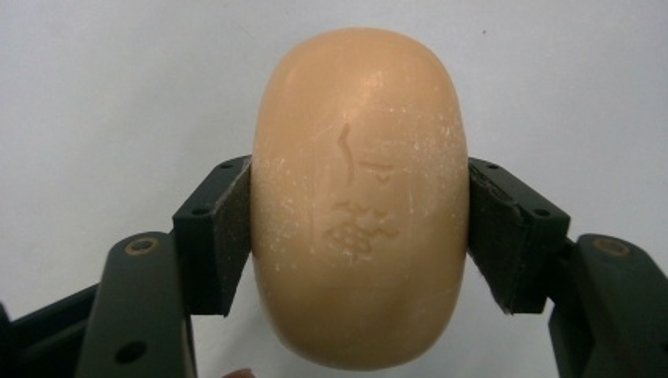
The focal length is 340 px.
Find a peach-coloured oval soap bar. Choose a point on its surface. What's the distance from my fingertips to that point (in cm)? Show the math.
Where the fingertips would meet: pixel (349, 174), depth ≈ 10.8 cm
Peach-coloured oval soap bar: pixel (359, 170), depth ≈ 7.2 cm
Ahead = object depth − fingertip depth = 7.2 − 10.8 = -3.6 cm
Right of the fingertips ≈ 0.1 cm
Down from the fingertips ≈ 0.1 cm
Total distance = √(ahead² + right² + down²) = √((-3.6)² + 0.1² + 0.1²) = 3.6 cm
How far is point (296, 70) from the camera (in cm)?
8.0
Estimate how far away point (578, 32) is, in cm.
15.5
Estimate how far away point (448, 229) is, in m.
0.079
